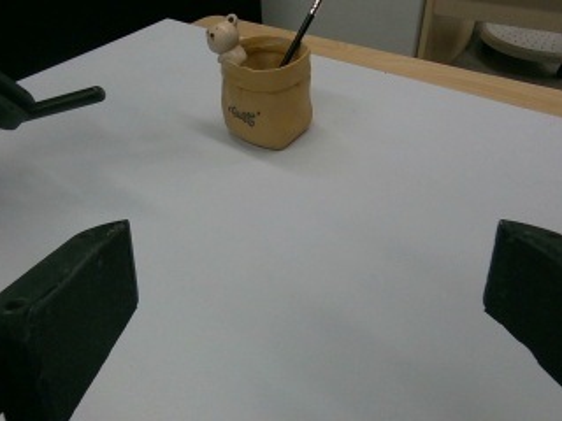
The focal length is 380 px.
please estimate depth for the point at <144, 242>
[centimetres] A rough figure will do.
The point at <144, 242> sits about 28 centimetres away.
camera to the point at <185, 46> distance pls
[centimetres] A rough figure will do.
That's 54 centimetres.
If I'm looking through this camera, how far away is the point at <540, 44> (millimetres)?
I'd say 1565 millimetres.
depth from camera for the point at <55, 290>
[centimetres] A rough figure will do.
Close to 6 centimetres.
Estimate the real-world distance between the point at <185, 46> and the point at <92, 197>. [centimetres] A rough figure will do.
Straight line: 32 centimetres.
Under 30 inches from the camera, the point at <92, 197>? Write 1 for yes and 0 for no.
1
